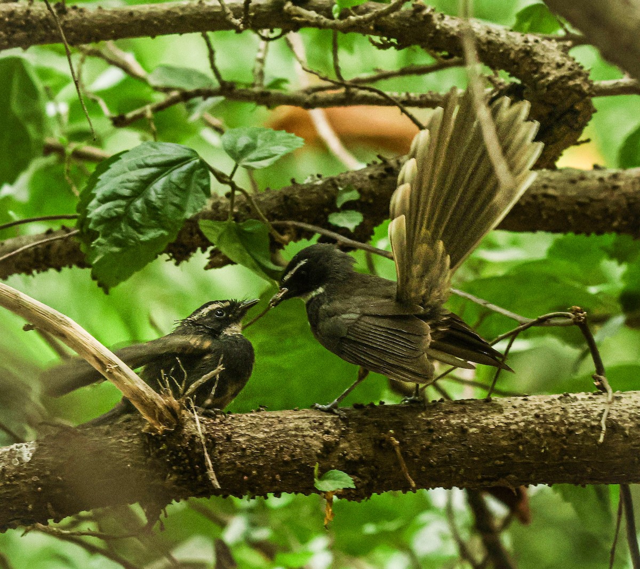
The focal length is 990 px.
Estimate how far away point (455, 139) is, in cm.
43.8
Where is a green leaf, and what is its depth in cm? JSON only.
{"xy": [138, 206], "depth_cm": 46.1}
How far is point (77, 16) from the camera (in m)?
0.53
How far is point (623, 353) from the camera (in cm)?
66.3
